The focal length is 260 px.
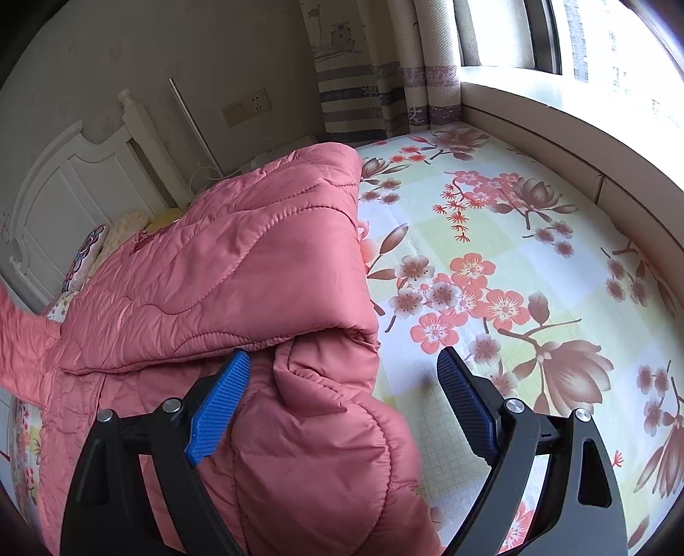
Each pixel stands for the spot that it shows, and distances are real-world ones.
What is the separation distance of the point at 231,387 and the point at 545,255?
0.202m

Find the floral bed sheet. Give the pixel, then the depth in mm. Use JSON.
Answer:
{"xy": [513, 256], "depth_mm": 153}

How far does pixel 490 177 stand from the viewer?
0.212m

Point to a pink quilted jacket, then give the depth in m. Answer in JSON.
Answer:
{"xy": [222, 273], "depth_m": 0.134}

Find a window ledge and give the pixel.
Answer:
(555,115)

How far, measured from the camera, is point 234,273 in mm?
132

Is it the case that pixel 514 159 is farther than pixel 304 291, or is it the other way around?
pixel 514 159

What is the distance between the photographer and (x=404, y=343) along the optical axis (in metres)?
0.141

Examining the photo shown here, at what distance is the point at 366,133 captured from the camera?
62.0 centimetres

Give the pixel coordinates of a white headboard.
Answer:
[77, 183]

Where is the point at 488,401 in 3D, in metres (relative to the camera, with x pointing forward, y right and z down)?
(0.071, 0.047, 0.038)

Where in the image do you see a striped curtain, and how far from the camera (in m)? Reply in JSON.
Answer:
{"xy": [364, 86], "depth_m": 0.526}

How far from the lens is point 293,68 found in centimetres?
70.4

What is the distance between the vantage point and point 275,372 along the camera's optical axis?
106 mm

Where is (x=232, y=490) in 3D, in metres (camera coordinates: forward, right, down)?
(0.090, -0.053, 0.099)

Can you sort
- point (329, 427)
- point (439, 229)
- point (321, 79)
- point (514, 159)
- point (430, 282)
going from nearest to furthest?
point (329, 427) → point (430, 282) → point (439, 229) → point (514, 159) → point (321, 79)

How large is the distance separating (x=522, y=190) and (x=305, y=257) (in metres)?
0.208

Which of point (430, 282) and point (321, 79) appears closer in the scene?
point (430, 282)

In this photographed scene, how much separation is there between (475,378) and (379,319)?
0.253 feet

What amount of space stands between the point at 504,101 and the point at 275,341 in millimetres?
339

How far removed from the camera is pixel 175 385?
13.5 cm

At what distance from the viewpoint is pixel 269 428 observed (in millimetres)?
98
